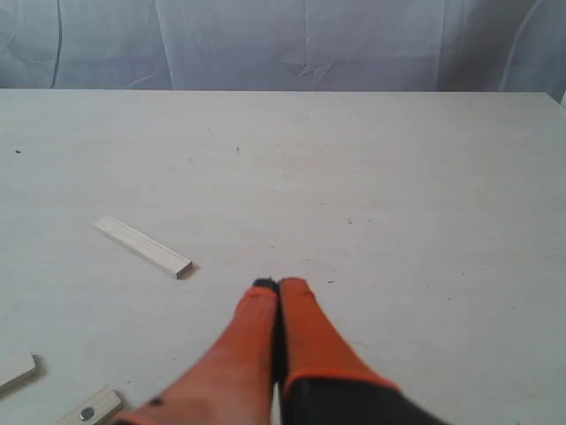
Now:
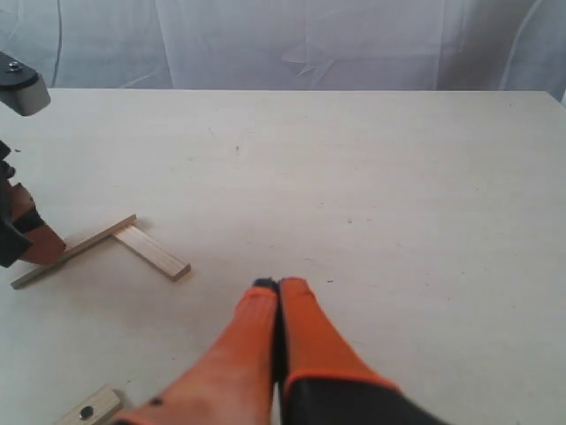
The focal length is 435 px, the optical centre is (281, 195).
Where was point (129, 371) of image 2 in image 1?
[130, 372]
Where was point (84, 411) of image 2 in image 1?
[85, 412]
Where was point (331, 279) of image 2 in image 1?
[331, 279]
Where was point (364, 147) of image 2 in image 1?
[364, 148]
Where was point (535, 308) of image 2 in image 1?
[536, 309]
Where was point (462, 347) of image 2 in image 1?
[463, 348]
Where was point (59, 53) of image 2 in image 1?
[59, 54]
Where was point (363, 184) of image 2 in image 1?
[364, 185]
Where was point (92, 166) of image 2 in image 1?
[92, 166]
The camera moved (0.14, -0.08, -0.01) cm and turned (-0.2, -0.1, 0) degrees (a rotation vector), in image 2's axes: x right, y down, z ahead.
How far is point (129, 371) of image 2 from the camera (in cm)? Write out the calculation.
In image 1: (130, 372)
Lens distortion: small
With the camera's turn undone = (130, 372) rotated by (0.2, 0.1, 0) degrees = (131, 370)
Parallax in x = 131 - 129 = 2 px, too small to triangulate
Depth by eye ≈ 29.3 cm
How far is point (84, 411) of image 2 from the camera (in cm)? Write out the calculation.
In image 1: (85, 412)
Lens distortion: small
With the camera's turn undone = (85, 412) rotated by (0.2, 0.1, 0) degrees = (86, 410)
Parallax in x = 86 - 84 = 2 px, too small to triangulate
Depth by eye ≈ 27.0 cm
